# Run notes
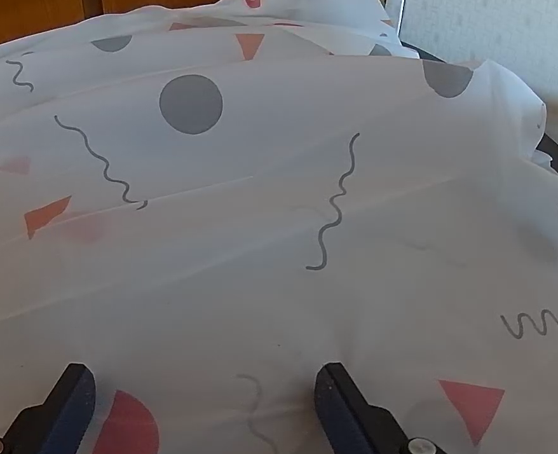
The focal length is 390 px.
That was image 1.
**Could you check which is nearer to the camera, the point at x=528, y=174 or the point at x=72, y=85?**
The point at x=528, y=174

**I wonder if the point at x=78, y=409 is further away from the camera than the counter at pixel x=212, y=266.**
Nope

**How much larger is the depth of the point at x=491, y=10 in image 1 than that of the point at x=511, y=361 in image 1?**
Around 22.7cm

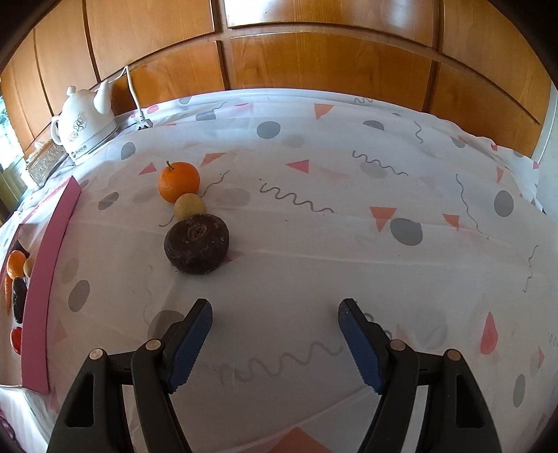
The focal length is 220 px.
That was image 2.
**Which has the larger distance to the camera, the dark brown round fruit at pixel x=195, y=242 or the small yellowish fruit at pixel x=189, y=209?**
The small yellowish fruit

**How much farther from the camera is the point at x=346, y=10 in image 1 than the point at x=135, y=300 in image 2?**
20.2cm

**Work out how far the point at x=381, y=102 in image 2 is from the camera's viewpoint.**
Around 28.7cm

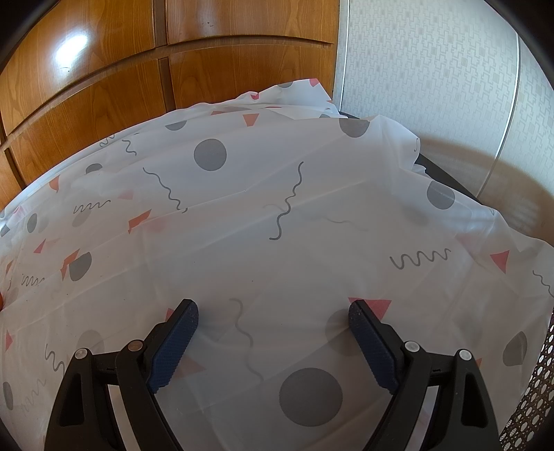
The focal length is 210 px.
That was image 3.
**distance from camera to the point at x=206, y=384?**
Around 8.6cm

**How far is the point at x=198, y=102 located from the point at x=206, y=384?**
Around 42.9cm

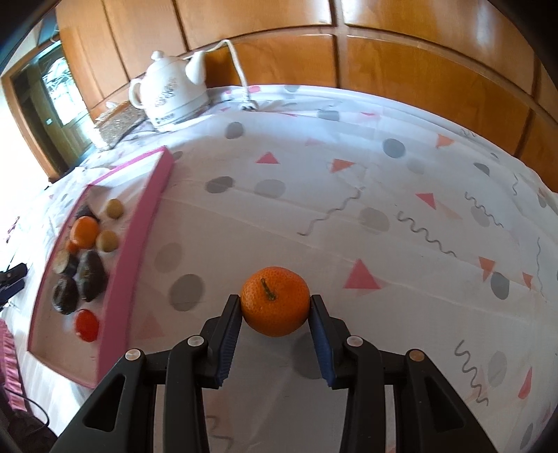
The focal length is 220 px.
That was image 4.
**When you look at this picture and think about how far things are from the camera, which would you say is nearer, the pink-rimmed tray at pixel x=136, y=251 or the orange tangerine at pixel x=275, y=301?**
The orange tangerine

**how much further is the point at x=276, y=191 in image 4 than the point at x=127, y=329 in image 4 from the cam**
Around 7.1cm

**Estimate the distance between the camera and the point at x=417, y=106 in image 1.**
Around 19.0cm

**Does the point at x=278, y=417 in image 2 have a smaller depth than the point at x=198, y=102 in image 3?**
Yep

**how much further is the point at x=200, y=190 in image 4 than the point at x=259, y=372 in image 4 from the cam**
Around 10.4cm

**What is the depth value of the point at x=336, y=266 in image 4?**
Around 15.3cm

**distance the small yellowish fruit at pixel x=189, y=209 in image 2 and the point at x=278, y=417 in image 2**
Around 15.0cm

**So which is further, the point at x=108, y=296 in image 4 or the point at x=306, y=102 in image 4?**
The point at x=306, y=102 in image 4

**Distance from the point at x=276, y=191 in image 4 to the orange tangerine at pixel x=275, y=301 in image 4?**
Around 12.8cm

